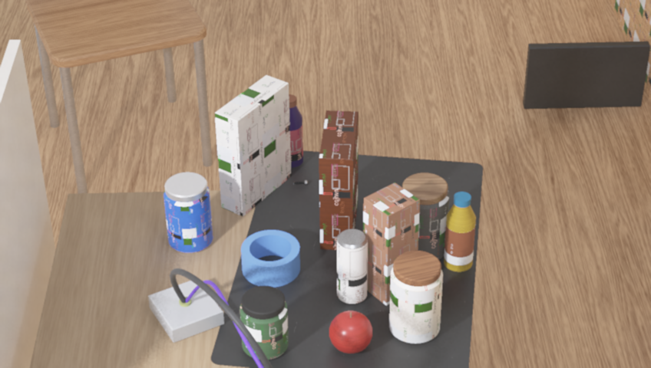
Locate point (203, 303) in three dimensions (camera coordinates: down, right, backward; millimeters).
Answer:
(208, -211, -2293)

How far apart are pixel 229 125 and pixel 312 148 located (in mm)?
1602

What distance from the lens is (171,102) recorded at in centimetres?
423.7

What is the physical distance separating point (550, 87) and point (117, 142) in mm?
1354

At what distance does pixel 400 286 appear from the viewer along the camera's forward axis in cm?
218.7

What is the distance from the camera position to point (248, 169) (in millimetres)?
2500

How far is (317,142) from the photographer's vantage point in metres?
4.048

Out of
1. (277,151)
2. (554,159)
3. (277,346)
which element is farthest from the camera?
(554,159)

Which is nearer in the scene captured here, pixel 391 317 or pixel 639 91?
pixel 391 317

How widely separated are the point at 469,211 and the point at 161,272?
1.866 feet

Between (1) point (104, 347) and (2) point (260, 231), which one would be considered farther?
(2) point (260, 231)

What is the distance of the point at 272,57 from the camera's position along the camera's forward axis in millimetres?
4461

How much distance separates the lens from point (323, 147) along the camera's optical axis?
2364 mm

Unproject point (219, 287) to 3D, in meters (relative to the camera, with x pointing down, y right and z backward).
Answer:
(0.187, -0.189, -2.376)

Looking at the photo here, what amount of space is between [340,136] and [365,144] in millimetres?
1652

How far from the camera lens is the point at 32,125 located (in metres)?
2.505

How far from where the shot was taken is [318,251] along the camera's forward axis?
245.5cm

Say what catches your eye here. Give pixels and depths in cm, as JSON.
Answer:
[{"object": "box", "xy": [338, 175], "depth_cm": 235.7}]
